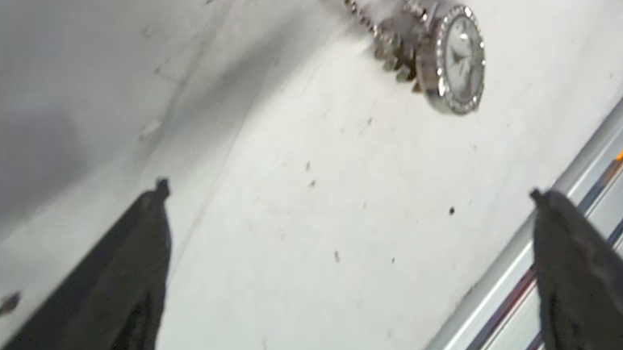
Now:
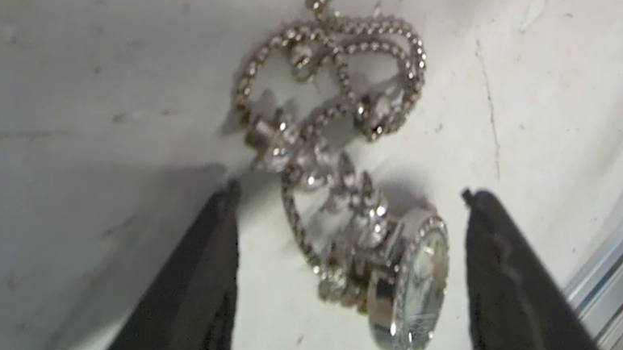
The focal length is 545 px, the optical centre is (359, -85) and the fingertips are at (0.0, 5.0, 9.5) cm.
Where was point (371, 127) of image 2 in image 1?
out of view
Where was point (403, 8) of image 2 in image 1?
out of view
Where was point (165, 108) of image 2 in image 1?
out of view
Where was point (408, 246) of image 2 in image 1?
[444, 24]
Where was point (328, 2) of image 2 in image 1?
out of view
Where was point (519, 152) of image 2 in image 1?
out of view
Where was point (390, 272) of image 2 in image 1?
[433, 48]
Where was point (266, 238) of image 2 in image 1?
[329, 19]
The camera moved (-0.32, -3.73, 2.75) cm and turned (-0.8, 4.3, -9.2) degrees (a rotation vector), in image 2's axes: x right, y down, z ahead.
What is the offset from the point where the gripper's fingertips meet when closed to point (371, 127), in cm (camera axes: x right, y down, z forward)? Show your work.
Same point in image 1: out of view, so can't triangulate
Estimated depth ≈ 10.9 cm
Right of the camera ≈ 0.3 cm
Down from the camera ≈ 4.0 cm
Offset = (right, down, depth) − fingertips = (0.3, 4.0, 10.9) − (0.0, 5.0, 9.5) = (0.3, -1.0, 1.4) cm
Between the fingers? no
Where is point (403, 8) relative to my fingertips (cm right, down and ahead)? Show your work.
Same point in image 1: out of view, so can't triangulate
Estimated depth ≈ 10.8 cm
Right of the camera = (x − centre x) × depth ÷ focal length = (403 − 359) × 10.8 ÷ 545 = 0.9 cm
Down from the camera = (y − centre y) × depth ÷ focal length = (8 − (-85)) × 10.8 ÷ 545 = 1.8 cm
Offset = (right, down, depth) − fingertips = (0.9, 1.8, 10.8) − (0.0, 5.0, 9.5) = (0.9, -3.2, 1.3) cm
Between the fingers? no
